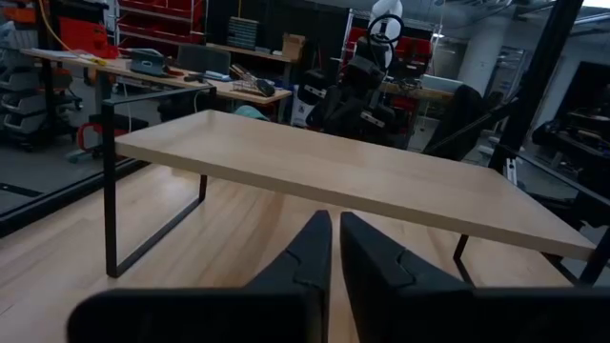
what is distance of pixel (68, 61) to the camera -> 84.6 in
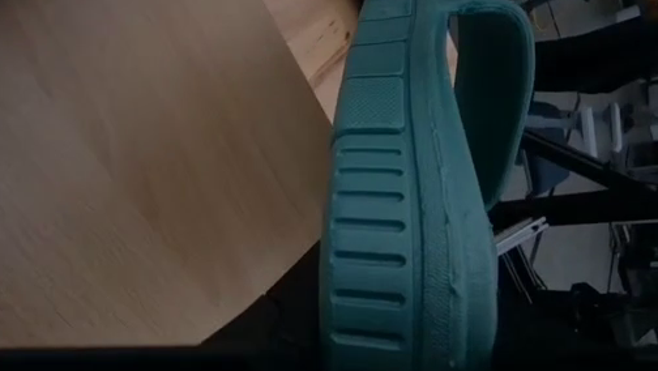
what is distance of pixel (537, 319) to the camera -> 2.6 in
